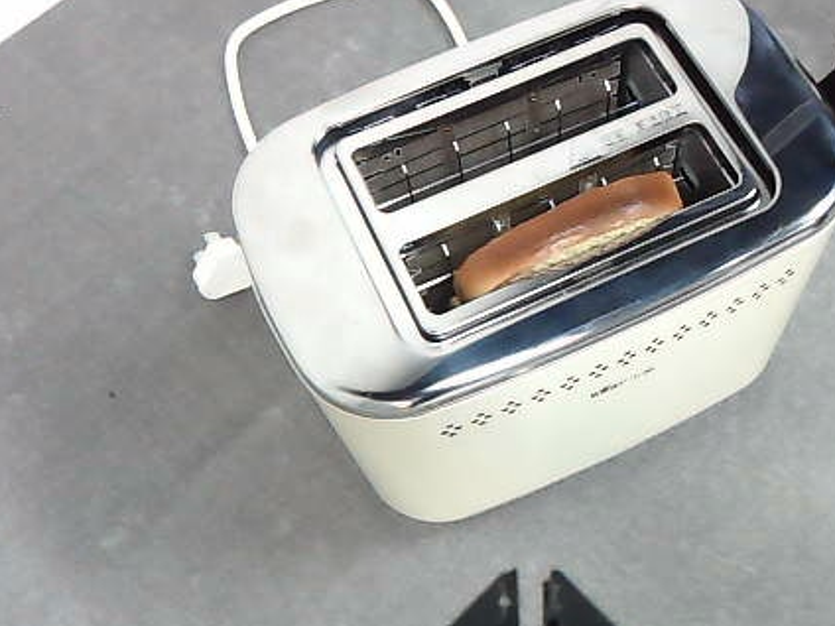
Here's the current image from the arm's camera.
In this picture, how far from the camera is the toaster located at 536,400 in centimeters?
37.5cm.
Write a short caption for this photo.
A slice of bread sits in one slot of a cream two-slot toaster on a grey surface.
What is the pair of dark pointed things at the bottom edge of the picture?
They are the tips of the gripper's two fingers.
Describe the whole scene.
A cream and silver toaster stands at an angle on a mottled grey surface, with a piece of bread in its nearer slot and the other slot empty. A white cord loops behind it and a white plug lies by its left side. The dark tips of a gripper show at the bottom edge of the picture.
